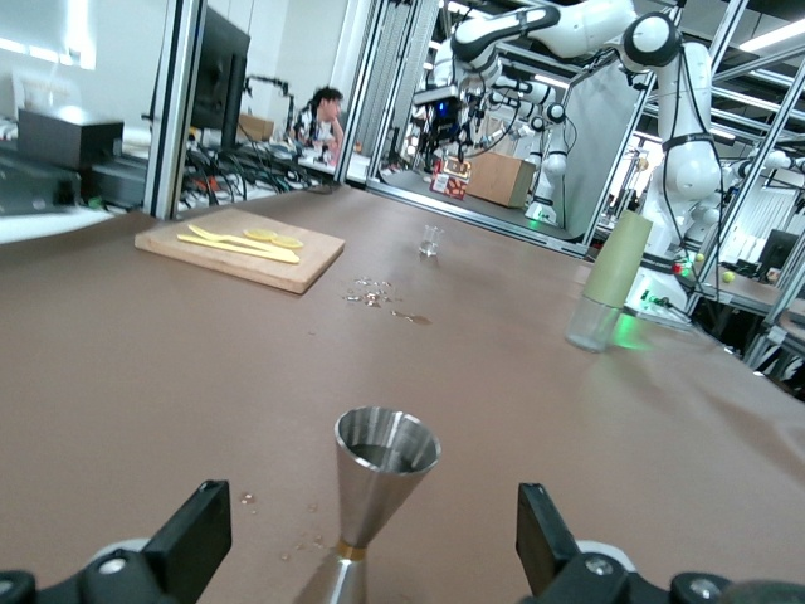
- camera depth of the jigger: 230 mm
